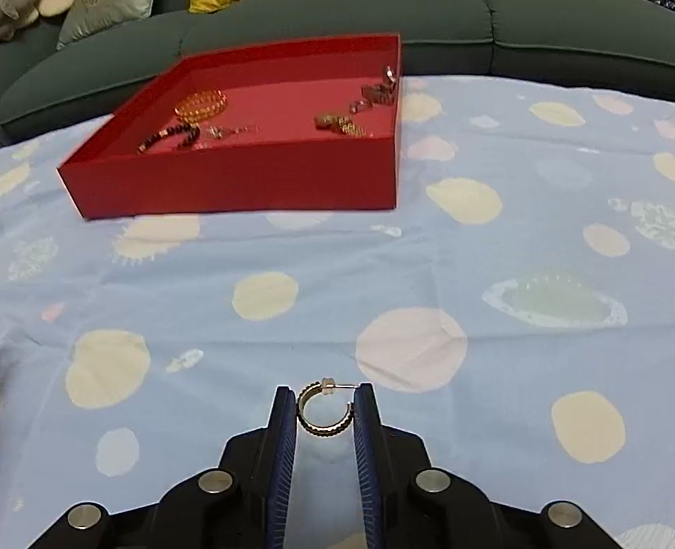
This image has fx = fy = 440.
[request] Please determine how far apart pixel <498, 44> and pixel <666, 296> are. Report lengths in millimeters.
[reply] About 801mm
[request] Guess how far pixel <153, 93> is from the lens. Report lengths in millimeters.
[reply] About 377mm
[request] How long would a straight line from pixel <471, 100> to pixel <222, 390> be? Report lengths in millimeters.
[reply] About 322mm
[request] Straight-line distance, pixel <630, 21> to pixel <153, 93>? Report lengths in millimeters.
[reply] About 1009mm
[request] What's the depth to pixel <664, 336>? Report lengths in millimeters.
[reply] About 167mm
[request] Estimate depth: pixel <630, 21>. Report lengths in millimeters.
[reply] About 708mm
